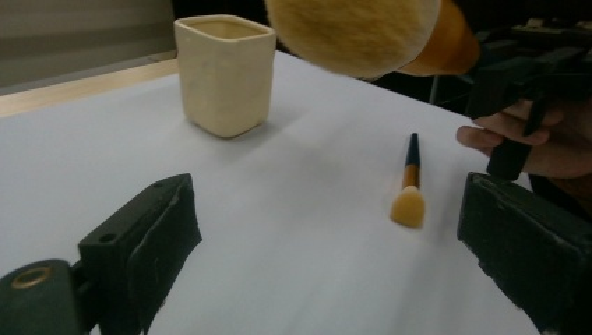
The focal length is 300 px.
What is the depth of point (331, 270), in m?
0.22
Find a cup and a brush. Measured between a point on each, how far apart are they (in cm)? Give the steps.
Cup: pixel (225, 43), depth ≈ 26.9 cm
Brush: pixel (408, 210), depth ≈ 26.8 cm
Offset in the image plane ≈ 21.9 cm
Depth offset = 26.9 − 26.8 = 0.1 cm
Distance = √(offset in the image plane² + depth offset²) = √(21.9² + 0.1²) = 21.9 cm
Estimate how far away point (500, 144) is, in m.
0.24
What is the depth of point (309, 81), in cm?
50.7
